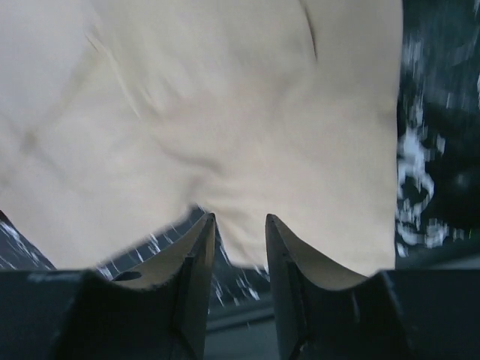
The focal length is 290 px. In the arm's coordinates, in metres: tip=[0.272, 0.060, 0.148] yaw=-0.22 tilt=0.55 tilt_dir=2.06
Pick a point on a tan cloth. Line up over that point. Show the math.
Tan cloth: at (237, 124)
Spot straight below the gripper: (295, 145)
Error right in the image ≈ -0.053 m
Error up in the image ≈ 0.014 m
Image right, in the arm's axes = (cos(yaw), sin(yaw)) = (cos(-0.22), sin(-0.22)) = (0.976, -0.218)
Image up, in the arm's axes = (-sin(yaw), cos(yaw)) = (0.218, 0.976)
Move = error right · image right + error up · image up = -0.053 · (0.976, -0.218) + 0.014 · (0.218, 0.976) = (-0.049, 0.025) m
New position = tip + move = (0.272, 0.060) + (-0.049, 0.025) = (0.223, 0.085) m
Length of the move = √((-0.049)² + 0.025²) = 0.055 m
Lined up before moving (within 0.02 m)? 0.055 ≥ 0.02, so no
